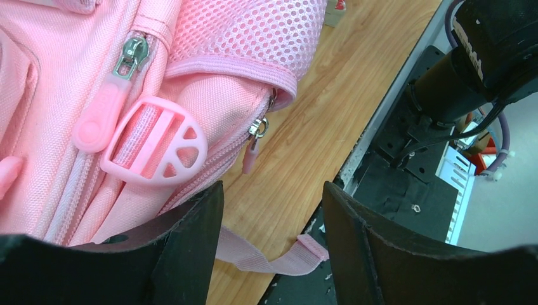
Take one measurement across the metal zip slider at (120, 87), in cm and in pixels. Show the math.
Actual size: about 4.9 cm
Edges: (82, 150), (147, 43)
Size in pixels = sqrt((147 - 82)^2 + (150 - 43)^2) = 125 px
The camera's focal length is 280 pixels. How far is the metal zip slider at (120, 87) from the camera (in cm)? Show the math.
Distance = focal length * actual size / size in pixels = 280 * 4.9 / 125 = 11.0 cm
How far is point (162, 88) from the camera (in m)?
0.121
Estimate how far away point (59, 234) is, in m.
0.108
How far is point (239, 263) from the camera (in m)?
0.199
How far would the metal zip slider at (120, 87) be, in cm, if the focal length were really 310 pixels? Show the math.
Distance = focal length * actual size / size in pixels = 310 * 4.9 / 125 = 12.2 cm
